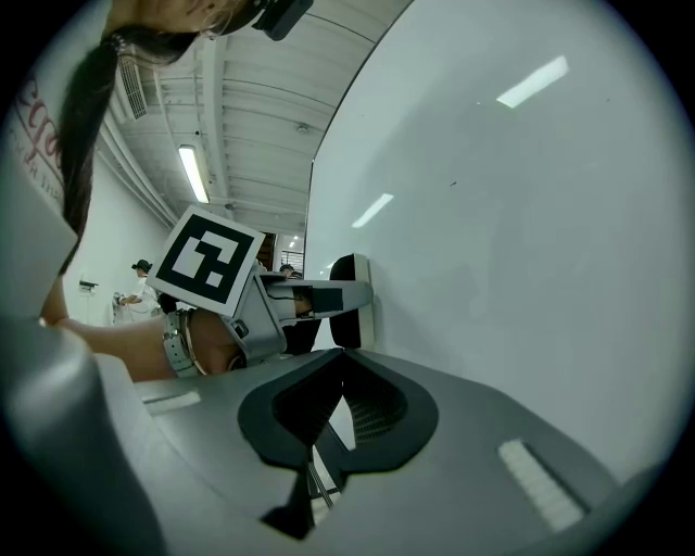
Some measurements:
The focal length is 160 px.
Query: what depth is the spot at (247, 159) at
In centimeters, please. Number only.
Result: 164
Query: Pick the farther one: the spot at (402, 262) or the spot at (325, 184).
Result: spot at (325, 184)
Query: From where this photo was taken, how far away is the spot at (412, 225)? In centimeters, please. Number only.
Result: 14
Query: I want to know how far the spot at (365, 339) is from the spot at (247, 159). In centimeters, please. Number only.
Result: 251
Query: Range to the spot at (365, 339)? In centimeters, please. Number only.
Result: 17
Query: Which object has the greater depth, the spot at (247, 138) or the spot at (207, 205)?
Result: spot at (207, 205)
